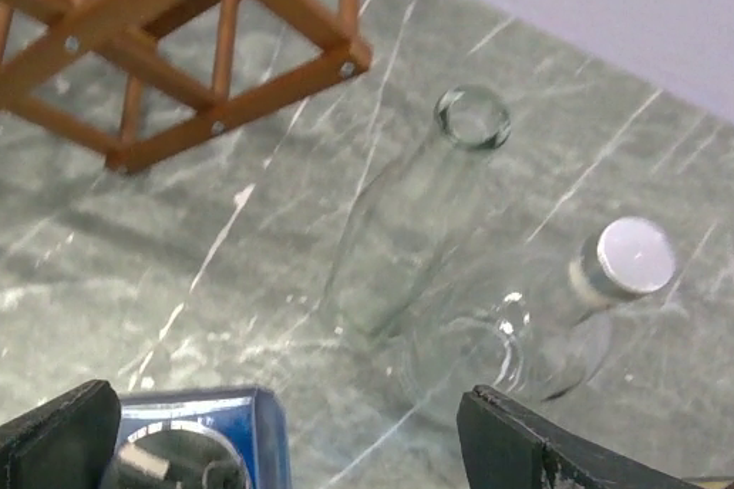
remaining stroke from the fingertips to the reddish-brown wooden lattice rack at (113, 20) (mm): 244
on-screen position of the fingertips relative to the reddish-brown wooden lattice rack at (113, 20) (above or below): below
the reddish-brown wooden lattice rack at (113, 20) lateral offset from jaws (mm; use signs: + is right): -99
